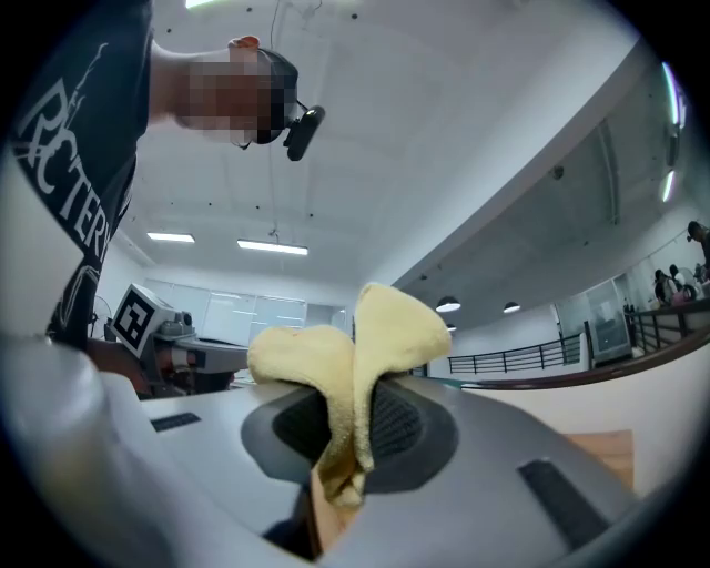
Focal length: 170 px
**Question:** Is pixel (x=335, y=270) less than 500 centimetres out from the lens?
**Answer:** yes

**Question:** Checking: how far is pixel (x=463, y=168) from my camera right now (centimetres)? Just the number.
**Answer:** 112.0

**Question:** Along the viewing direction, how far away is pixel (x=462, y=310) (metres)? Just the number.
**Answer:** 5.577

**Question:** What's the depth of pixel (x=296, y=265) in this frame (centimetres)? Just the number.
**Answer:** 363.3

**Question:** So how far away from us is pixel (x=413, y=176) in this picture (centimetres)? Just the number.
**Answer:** 187.0

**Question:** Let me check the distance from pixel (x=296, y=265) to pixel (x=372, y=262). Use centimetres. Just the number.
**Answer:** 173.1

